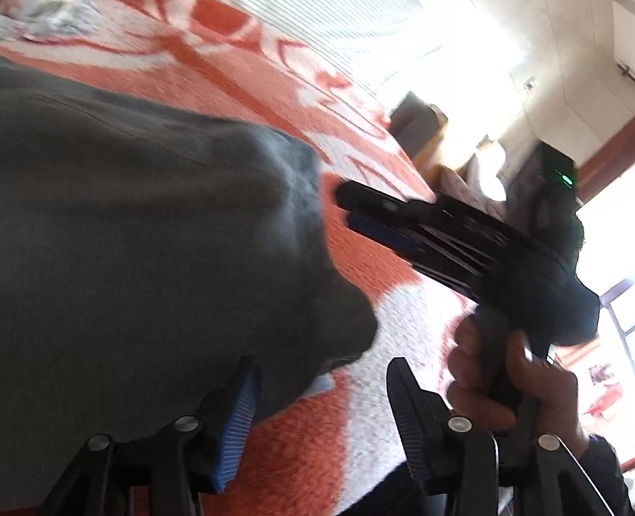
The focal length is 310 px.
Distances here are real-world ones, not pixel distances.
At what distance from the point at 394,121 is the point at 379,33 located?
627 mm

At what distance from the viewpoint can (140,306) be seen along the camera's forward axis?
4.54 inches

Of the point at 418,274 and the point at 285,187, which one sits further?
the point at 418,274

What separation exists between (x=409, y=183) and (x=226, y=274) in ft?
1.842

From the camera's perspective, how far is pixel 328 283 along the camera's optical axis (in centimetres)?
18.6

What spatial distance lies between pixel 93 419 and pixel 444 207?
0.185 m

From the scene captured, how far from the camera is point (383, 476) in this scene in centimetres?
20.3

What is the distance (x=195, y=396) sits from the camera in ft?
0.383

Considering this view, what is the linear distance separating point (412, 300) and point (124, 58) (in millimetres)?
466

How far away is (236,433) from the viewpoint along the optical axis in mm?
79

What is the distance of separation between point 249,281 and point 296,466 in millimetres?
119

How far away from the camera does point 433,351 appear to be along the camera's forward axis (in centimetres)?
33.5

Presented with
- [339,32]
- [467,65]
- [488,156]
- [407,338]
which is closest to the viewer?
[407,338]

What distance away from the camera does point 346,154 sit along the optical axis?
0.476 meters

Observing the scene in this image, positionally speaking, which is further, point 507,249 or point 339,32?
point 339,32

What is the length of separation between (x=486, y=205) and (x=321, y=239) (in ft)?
4.538

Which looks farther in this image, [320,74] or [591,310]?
[320,74]

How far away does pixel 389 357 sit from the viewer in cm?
27.4

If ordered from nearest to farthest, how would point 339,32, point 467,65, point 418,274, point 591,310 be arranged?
1. point 591,310
2. point 418,274
3. point 339,32
4. point 467,65

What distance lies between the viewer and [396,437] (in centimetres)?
23.0

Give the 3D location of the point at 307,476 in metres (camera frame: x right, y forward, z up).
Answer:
(-0.007, 0.163, -0.137)

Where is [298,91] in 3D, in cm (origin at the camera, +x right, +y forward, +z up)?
(-3.4, 50.4, 29.7)

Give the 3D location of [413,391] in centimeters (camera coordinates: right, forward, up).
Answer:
(3.0, 8.9, -4.2)
